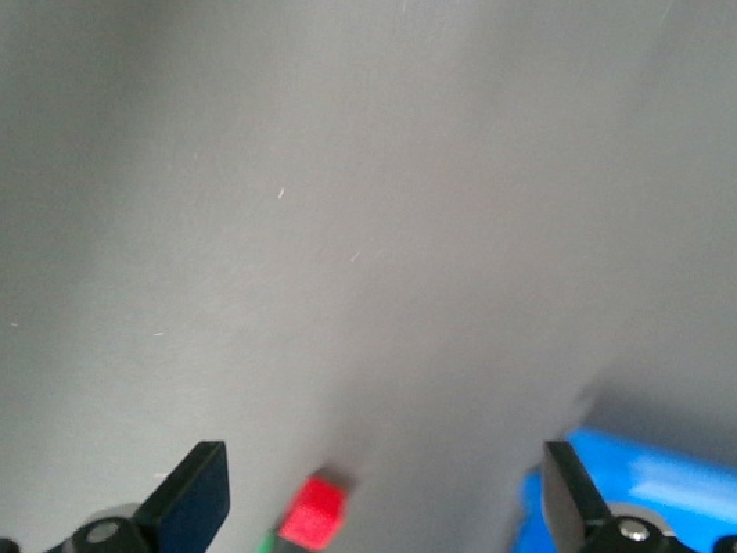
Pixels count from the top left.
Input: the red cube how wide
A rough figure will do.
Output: Approximately 46 mm
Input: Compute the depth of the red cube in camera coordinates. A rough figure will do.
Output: Approximately 434 mm
